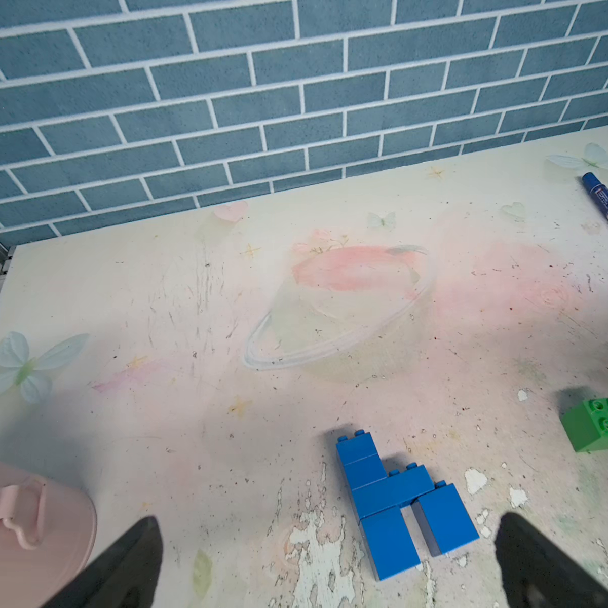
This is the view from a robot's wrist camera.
**If the long blue lego brick near [395, 558] and the green square brick near [598, 423] swapped places, would the long blue lego brick near [395, 558] end up farther left in the picture?**
no

**Would a leftward sideways sweep of the gripper, in the camera's view, be the direction that could clip the green square brick near [598, 423]?**
no

**When a scanner sweeps this picture from top to bottom, does it reach the green square brick near [598, 423] later than the long blue lego brick near [395, 558]?**
no

